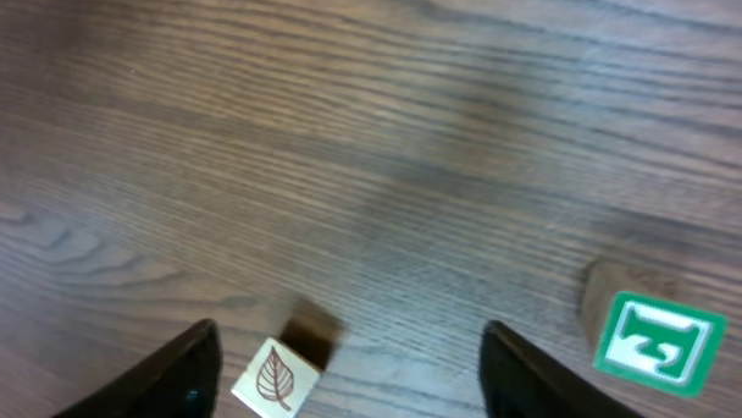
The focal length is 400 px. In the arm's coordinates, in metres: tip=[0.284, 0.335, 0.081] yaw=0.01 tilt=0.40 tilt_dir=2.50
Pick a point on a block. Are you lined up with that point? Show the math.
Block: pixel (653, 336)
Spot straight below the gripper: (412, 240)
Gap right in the picture ≈ 0.083 m
Gap up in the picture ≈ -0.014 m
Picture right, in the arm's axes = (cos(yaw), sin(yaw)) = (cos(0.01), sin(0.01)) = (1.000, 0.010)
Picture up, in the arm's axes = (-sin(yaw), cos(yaw)) = (-0.010, 1.000)
Move = gap right × picture right + gap up × picture up = 0.083 × (1.000, 0.010) + (-0.014) × (-0.010, 1.000) = (0.083, -0.013) m
New position = tip + move = (0.284, 0.335) + (0.083, -0.013) = (0.367, 0.322) m
Distance to move = √(0.083² + (-0.013)²) = 0.084 m
Lined up (within 0.02 m)? 0.084 ≥ 0.02, so no
